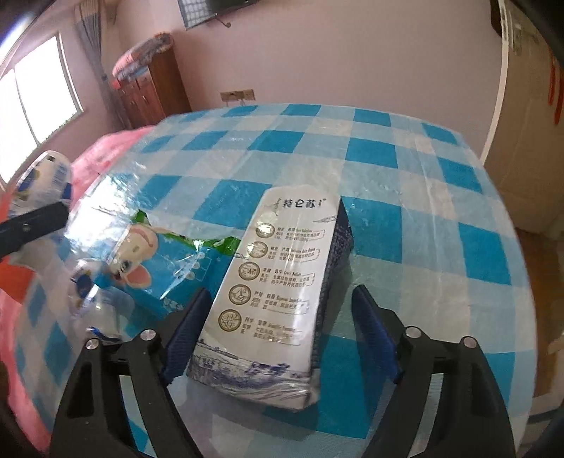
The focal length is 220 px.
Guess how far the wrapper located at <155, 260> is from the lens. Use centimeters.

I'd say 12.0 centimeters.

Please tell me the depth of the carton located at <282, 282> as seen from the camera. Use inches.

Close to 4.1 inches.

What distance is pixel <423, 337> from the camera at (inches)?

The camera is 2.5 inches from pixel <423, 337>.

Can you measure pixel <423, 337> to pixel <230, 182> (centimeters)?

roughly 19.7 centimeters

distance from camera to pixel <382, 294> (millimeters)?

It's about 119 millimeters away.

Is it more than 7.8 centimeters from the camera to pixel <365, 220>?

yes

